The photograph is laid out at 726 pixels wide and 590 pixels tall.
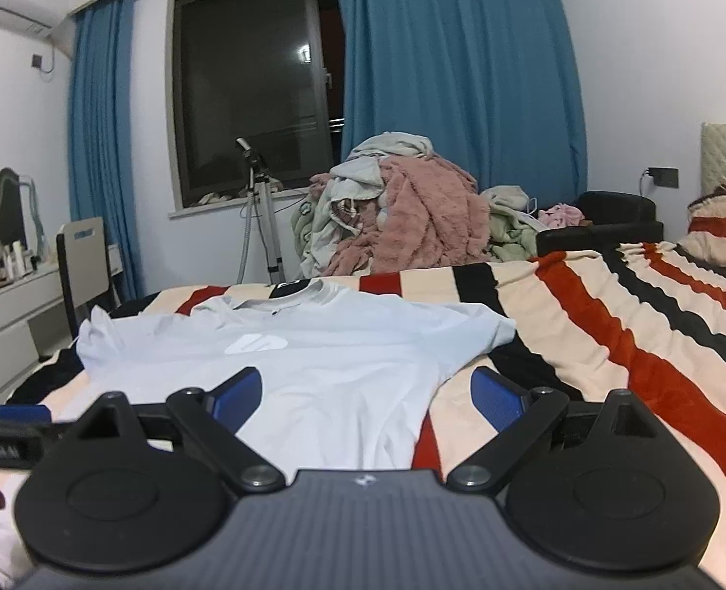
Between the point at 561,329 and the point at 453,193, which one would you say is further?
the point at 453,193

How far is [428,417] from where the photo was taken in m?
0.39

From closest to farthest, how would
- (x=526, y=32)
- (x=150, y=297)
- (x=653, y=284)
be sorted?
(x=653, y=284) → (x=150, y=297) → (x=526, y=32)

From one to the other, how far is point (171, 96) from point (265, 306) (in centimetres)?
179.4

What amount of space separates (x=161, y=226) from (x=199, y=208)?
0.903 feet

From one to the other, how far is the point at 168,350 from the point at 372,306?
374 mm

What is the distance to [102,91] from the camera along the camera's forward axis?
4.864ft

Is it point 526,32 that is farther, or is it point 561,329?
point 526,32

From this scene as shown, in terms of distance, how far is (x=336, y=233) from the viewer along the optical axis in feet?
4.75

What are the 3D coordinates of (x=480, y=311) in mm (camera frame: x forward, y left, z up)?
(583, -196, -29)

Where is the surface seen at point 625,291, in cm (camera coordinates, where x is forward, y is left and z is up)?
(60.8, -54.6, 0.3)

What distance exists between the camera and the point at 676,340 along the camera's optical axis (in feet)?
1.38

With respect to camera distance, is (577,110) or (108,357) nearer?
(108,357)

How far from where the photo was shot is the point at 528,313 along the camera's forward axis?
1.996 feet

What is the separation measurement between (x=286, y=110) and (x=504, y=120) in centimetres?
121.4

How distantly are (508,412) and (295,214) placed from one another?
1681mm

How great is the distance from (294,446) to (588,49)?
226.1 cm

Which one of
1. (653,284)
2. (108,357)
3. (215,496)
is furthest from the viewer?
(653,284)

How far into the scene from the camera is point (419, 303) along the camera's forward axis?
0.64m

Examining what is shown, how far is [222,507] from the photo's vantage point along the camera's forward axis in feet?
0.16

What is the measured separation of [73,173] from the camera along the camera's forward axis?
1.57 m

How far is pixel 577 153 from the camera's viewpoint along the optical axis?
171.4 cm

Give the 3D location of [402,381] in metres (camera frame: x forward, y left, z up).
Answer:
(0.448, -0.049, -0.110)
